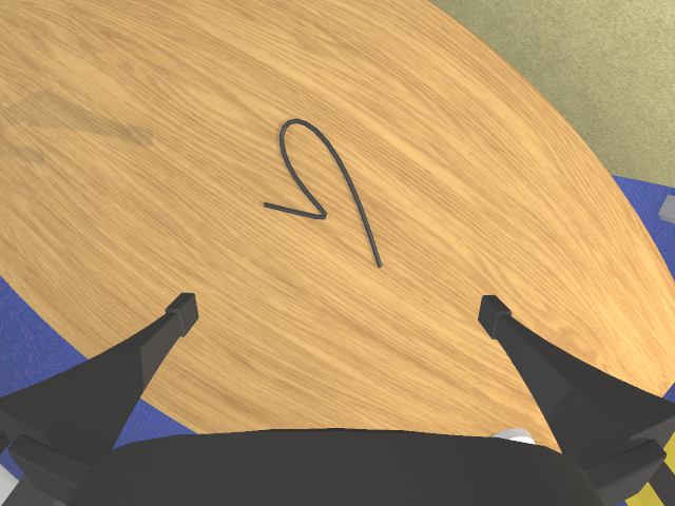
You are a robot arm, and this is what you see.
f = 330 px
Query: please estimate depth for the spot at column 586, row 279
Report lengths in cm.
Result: ~29.5 centimeters
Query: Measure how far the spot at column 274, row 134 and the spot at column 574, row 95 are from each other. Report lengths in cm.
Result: ~78.6 centimeters
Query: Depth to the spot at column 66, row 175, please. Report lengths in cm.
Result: ~27.2 centimeters
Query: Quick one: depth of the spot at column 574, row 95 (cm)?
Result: ~61.7 centimeters
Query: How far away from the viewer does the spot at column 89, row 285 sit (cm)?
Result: ~30.9 centimeters
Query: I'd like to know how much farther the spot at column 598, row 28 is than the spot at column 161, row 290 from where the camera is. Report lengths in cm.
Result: ~6.0 centimeters
